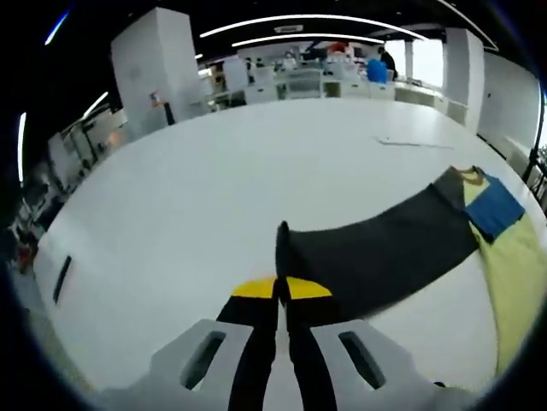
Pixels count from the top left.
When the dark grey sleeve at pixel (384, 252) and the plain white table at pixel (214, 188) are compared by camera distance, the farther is the plain white table.
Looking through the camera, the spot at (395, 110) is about 63 cm away.
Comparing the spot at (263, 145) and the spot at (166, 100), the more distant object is the spot at (166, 100).
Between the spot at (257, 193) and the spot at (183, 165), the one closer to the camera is the spot at (257, 193).
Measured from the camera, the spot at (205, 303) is 16 cm away.
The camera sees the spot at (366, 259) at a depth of 18 cm.
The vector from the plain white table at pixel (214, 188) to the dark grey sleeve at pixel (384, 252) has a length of 29 cm.
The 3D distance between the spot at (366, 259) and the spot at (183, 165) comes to 46 cm.
